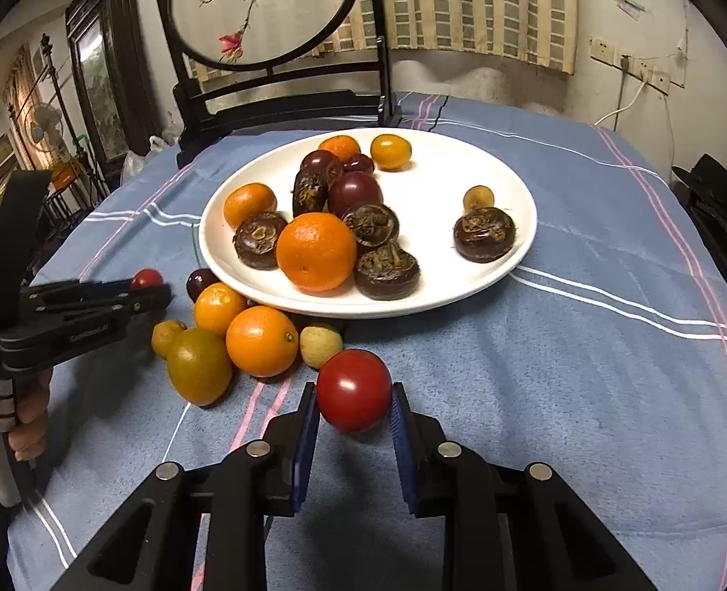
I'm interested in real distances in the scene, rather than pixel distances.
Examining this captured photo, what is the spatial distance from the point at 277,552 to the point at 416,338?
129 millimetres

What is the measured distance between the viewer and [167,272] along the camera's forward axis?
0.744 feet

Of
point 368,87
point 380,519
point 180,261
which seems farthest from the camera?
point 368,87

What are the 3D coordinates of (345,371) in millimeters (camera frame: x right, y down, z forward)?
(-6, 27, 108)

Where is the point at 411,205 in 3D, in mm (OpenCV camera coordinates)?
(40, -75, 243)

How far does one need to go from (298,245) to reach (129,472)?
166 millimetres

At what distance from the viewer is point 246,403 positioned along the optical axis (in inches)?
5.74

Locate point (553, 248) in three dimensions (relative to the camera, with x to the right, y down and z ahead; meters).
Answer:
(0.149, -0.039, 0.206)

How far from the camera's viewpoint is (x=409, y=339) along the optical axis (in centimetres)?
16.2

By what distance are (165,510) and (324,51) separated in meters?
1.088

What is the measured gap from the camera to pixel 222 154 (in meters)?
0.384

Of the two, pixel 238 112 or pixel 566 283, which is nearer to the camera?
pixel 566 283

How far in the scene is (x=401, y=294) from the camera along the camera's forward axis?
0.548 ft

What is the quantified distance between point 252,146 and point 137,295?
0.321 metres

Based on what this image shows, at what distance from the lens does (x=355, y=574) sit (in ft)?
0.284

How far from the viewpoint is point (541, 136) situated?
1.206ft

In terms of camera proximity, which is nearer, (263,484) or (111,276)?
(263,484)

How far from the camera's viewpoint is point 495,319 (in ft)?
0.550

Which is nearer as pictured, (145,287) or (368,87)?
(145,287)

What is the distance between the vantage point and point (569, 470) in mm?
104

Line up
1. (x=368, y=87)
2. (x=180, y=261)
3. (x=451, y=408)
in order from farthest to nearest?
(x=368, y=87) > (x=180, y=261) > (x=451, y=408)

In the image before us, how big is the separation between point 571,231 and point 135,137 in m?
1.695

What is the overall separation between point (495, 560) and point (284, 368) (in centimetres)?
12.7
